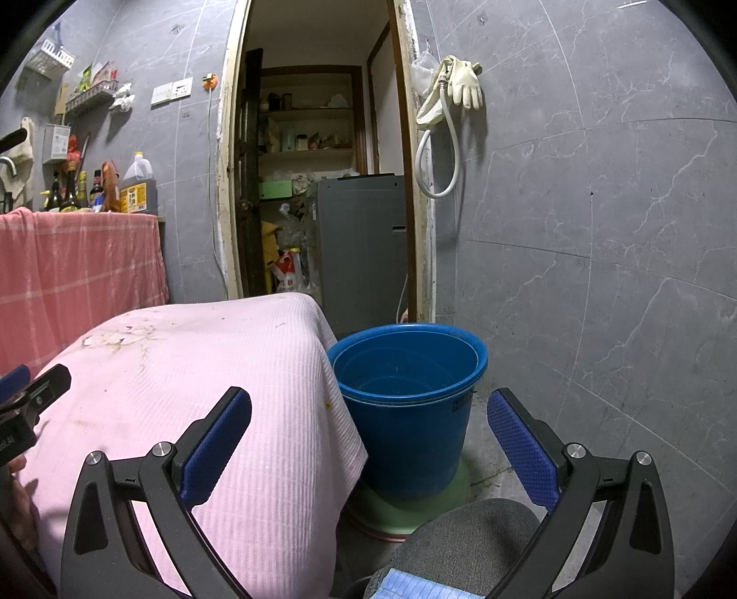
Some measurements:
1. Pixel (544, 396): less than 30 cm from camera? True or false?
false
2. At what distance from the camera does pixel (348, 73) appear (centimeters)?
179.3 cm
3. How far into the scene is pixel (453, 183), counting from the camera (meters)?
0.877 m
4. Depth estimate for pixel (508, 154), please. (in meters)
0.659 m
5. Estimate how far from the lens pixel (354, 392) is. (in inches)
14.1 in
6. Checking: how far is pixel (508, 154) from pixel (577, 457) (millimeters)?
852 mm
